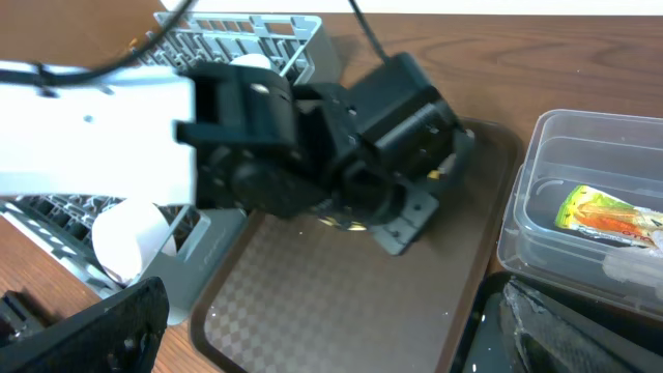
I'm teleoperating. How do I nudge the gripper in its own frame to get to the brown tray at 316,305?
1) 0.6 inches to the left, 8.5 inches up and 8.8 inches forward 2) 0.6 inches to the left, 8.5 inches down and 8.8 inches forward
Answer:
2
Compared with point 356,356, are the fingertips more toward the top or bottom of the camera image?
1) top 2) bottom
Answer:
1
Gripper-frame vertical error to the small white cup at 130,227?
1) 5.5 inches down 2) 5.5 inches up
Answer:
1
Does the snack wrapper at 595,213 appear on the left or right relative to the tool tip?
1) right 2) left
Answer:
1
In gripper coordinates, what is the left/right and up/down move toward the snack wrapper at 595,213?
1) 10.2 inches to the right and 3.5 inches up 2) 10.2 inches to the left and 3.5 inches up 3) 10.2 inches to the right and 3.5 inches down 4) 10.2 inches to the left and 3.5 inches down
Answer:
3
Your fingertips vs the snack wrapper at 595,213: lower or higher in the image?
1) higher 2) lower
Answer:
2
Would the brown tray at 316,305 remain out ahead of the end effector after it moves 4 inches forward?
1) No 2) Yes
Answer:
2
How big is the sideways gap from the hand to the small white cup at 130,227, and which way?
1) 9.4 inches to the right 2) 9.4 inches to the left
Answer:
2
